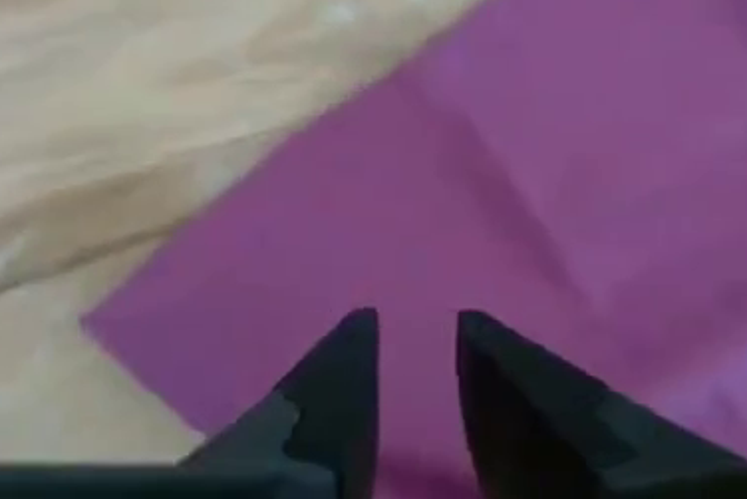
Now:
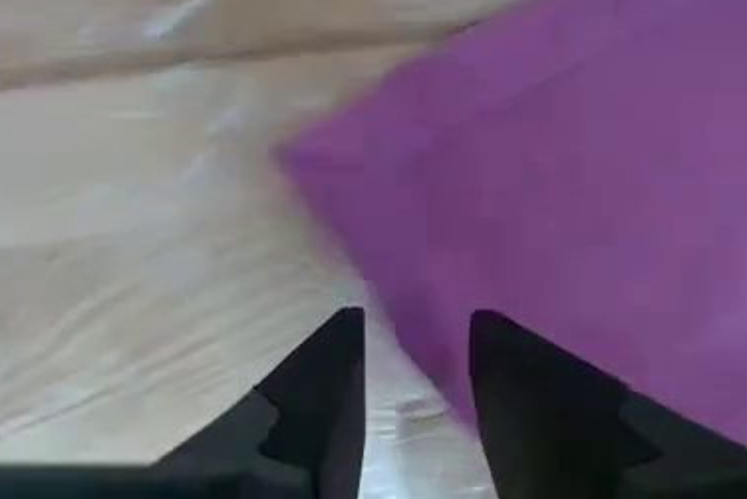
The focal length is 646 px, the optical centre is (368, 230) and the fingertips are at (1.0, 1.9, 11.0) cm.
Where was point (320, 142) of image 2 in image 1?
[121, 302]
